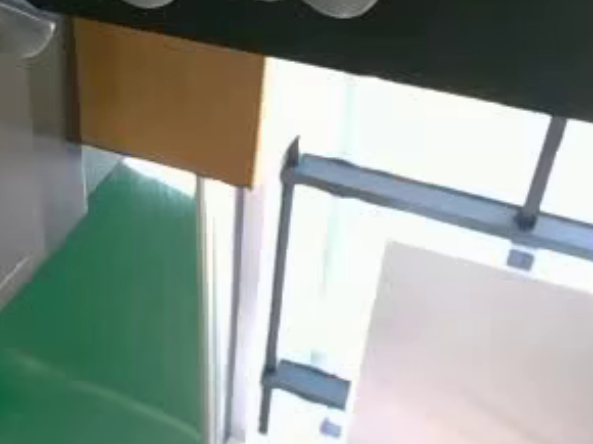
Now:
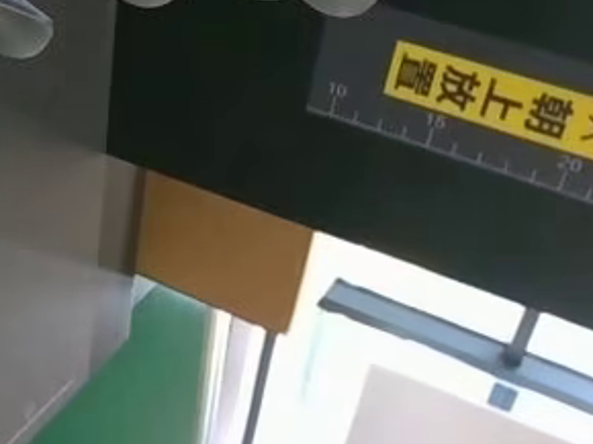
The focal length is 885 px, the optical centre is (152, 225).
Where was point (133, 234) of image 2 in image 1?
[73, 96]
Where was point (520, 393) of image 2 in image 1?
[538, 255]
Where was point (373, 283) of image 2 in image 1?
[380, 162]
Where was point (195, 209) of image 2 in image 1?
[135, 64]
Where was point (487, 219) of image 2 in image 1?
[423, 7]
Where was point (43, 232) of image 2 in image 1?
out of view
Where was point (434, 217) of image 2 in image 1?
[367, 15]
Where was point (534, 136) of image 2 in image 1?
out of view
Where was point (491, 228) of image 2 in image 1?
[428, 16]
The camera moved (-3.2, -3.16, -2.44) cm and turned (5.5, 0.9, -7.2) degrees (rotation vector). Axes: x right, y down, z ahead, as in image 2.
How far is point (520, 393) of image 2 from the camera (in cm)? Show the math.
Same point in image 1: (538, 255)
Lens distortion: small
Without the rotation = (538, 255) rotated by (-5.5, -0.9, 7.2) degrees = (513, 388)
Parallax in x = 513 - 520 = -7 px, too small to triangulate
Depth ≈ 322.0 cm
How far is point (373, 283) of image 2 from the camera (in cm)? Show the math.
Same point in image 1: (380, 162)
Lens distortion: small
Without the rotation = (380, 162) rotated by (-5.5, -0.9, 7.2) degrees = (366, 275)
Parallax in y = 275 - 283 = -8 px, too small to triangulate
Depth ≈ 370.9 cm
